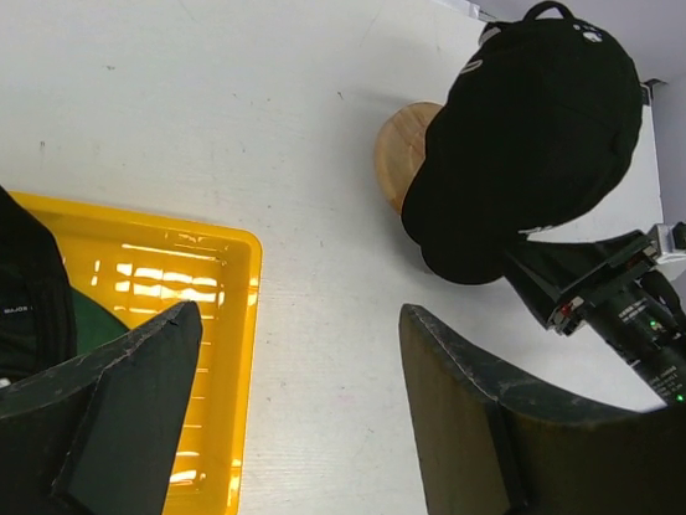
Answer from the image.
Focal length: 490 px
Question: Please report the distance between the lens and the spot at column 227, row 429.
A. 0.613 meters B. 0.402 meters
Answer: B.

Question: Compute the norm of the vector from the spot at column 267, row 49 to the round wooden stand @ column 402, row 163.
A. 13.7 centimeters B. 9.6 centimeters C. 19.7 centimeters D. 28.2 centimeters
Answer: C.

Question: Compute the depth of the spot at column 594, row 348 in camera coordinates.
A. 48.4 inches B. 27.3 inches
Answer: B.

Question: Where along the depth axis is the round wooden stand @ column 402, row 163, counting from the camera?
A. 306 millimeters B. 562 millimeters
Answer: B.

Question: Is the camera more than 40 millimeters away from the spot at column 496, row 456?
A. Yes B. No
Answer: A.

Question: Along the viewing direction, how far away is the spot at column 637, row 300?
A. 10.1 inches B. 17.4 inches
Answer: B.

